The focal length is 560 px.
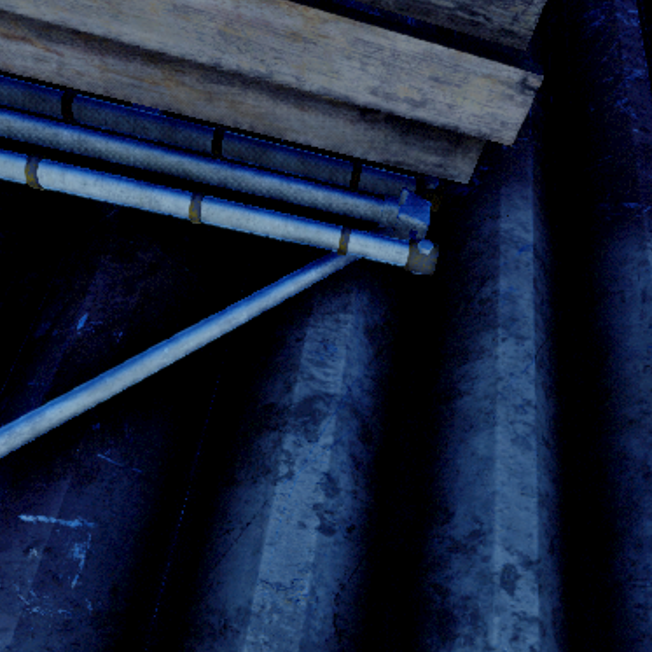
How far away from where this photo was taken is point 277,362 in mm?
1423

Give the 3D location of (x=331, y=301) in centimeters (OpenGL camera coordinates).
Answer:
(2, 5, -147)

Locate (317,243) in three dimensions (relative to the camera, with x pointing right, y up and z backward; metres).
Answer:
(-0.01, 0.19, -1.42)

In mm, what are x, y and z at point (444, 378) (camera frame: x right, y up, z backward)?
(333, -149, -1499)

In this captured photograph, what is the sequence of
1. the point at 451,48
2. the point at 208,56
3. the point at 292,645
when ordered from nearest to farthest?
1. the point at 292,645
2. the point at 451,48
3. the point at 208,56

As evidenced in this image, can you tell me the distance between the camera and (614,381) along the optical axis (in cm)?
153

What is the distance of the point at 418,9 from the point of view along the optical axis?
111 cm

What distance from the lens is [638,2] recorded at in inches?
102

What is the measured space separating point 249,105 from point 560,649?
143 centimetres

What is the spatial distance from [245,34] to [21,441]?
2.92ft

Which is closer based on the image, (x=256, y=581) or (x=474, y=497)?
(x=256, y=581)

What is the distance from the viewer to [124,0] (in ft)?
3.91

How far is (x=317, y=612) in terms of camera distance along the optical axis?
1098 millimetres

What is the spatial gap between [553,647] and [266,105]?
4.52 ft

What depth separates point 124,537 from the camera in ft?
4.02

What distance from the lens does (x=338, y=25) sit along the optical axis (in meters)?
1.13

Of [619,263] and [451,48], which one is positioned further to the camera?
[619,263]

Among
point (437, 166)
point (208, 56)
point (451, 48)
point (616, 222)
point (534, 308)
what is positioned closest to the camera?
point (451, 48)

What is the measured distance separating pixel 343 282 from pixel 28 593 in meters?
0.95

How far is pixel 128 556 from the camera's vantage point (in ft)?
3.99

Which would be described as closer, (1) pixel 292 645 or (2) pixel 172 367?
(1) pixel 292 645

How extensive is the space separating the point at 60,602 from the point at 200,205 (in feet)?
2.90

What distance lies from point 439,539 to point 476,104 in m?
0.97
